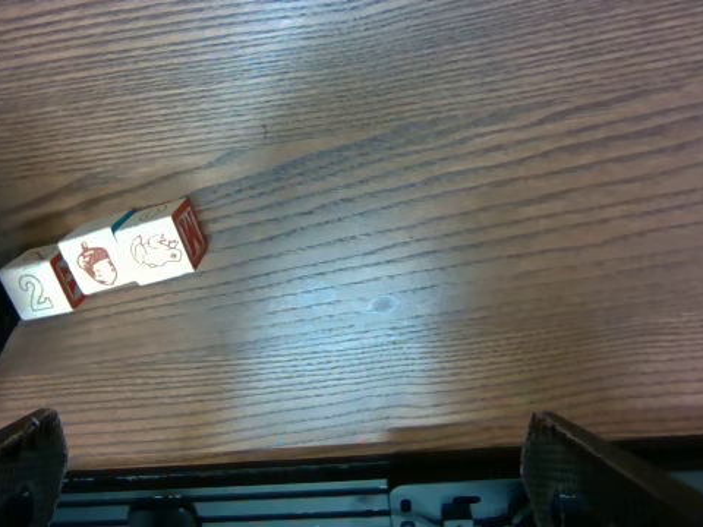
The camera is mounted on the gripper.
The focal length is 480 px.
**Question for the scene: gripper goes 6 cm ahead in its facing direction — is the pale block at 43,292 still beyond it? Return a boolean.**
True

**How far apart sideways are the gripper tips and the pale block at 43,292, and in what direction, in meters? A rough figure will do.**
0.13 m to the left

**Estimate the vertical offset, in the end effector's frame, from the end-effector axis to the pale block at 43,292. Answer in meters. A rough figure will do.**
0.04 m down

